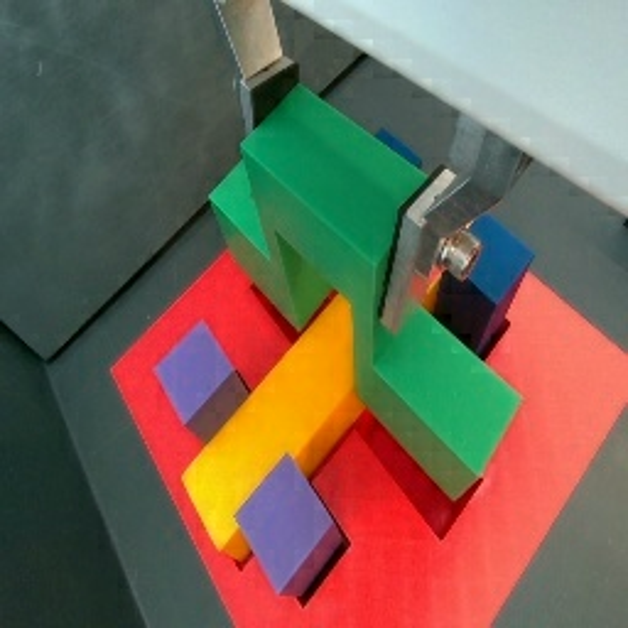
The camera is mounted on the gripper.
distance camera the surface at x=131, y=501
(A) 44 centimetres (B) 28 centimetres
=> B
Find the depth of the surface at x=23, y=241.
(A) 31 centimetres (B) 48 centimetres
=> A
Camera-to-surface at x=65, y=150 range?
(A) 32 centimetres (B) 18 centimetres
=> A
